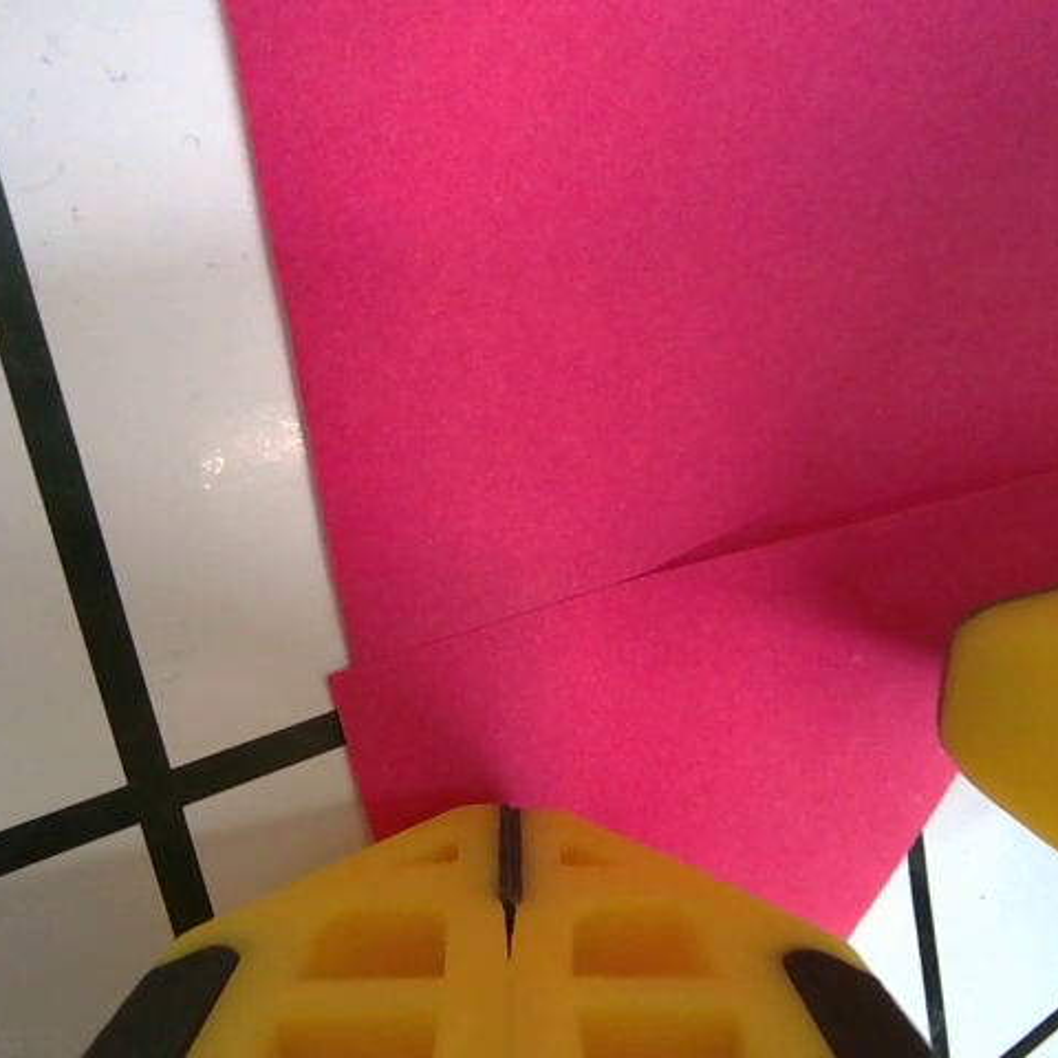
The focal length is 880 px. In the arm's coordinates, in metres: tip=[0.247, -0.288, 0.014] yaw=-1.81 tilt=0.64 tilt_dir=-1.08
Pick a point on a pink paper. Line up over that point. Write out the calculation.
Pink paper: pixel (657, 276)
Where the gripper would land: (487, 833)
Gap right in the picture: about 0.021 m
Gap up in the picture: about 0.064 m
Picture right, in the arm's axes = (cos(yaw), sin(yaw)) = (cos(-1.81), sin(-1.81)) = (-0.237, -0.972)
Picture up, in the arm's axes = (-sin(yaw), cos(yaw)) = (0.972, -0.237)
Move = gap right * picture right + gap up * picture up = 0.021 * (-0.237, -0.972) + 0.064 * (0.972, -0.237) = (0.057, -0.036) m
New position = tip + move = (0.247, -0.288) + (0.057, -0.036) = (0.304, -0.324) m
Length of the move = sqrt(0.057^2 + (-0.036)^2) = 0.067 m
Lined up before the move (within 0.02 m)? 0.067 >= 0.02, so no
